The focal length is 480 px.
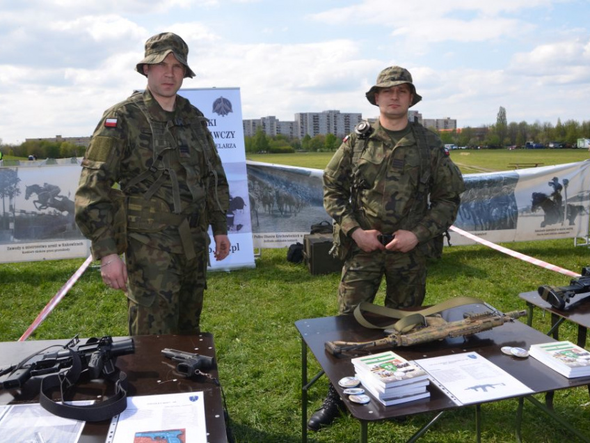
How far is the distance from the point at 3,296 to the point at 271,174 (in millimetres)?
4030

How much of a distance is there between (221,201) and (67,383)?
1.55 m

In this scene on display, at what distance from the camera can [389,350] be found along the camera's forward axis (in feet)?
7.49

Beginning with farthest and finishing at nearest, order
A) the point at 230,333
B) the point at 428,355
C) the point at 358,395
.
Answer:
the point at 230,333 > the point at 428,355 > the point at 358,395

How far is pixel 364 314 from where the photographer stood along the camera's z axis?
9.20 feet

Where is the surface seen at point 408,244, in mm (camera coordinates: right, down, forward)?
(736, 151, 3155)

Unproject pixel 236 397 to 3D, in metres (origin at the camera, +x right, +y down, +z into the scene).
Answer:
(-0.43, 1.28, 3.53)

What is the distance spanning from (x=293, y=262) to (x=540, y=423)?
14.4 ft

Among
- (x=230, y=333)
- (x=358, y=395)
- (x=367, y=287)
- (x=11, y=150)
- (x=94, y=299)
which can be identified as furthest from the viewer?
(x=11, y=150)

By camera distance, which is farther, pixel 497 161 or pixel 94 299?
pixel 497 161

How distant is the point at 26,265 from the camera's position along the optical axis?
7629 mm

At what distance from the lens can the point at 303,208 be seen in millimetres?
7661

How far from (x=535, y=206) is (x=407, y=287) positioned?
5703 mm

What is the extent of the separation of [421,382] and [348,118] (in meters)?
41.1

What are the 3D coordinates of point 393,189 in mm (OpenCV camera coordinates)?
(656, -216, 3247)

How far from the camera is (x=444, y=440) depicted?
9.84 feet

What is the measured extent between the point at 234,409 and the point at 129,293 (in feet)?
4.08

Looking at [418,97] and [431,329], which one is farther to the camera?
[418,97]

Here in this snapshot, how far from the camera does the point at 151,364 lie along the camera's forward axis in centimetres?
199

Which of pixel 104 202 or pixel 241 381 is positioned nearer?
pixel 104 202

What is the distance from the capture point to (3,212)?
684 cm

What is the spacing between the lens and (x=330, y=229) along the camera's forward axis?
7.39 metres

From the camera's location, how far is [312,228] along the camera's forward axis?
739 centimetres
